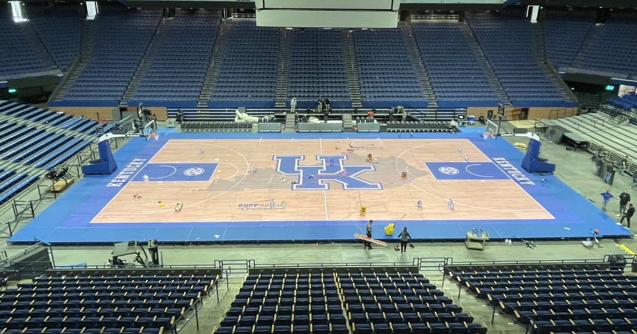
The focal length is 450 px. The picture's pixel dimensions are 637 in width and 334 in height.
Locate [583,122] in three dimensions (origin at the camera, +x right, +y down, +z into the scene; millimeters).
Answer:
(22467, -3763, 37938)

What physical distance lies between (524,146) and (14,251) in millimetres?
32831

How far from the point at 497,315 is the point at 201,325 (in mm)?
8795

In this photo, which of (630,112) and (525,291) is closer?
(525,291)

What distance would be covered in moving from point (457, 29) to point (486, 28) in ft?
10.7

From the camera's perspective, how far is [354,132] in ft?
125

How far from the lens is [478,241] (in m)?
19.9

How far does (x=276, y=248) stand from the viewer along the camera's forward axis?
20.1 m

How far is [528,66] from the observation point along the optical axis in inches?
1823

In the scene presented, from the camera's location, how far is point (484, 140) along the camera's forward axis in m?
35.7

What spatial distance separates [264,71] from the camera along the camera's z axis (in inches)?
1794

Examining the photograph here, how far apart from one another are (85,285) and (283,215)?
402 inches

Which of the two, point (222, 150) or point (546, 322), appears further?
point (222, 150)

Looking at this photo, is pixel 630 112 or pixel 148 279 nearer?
pixel 148 279

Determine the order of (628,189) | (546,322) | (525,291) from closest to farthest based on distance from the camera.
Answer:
(546,322)
(525,291)
(628,189)

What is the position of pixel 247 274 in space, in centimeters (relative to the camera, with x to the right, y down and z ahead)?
(-286, 430, 1789)

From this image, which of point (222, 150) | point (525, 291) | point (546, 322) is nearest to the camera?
point (546, 322)

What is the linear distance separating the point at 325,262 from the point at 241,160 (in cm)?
1378

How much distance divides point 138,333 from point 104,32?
4537cm

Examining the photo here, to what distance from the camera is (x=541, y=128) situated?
37094 millimetres

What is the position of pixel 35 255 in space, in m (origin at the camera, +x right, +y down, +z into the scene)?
(-10.51, 3.29, 16.61)

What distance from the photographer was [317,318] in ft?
38.0

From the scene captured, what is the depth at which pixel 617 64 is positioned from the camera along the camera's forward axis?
42281 mm
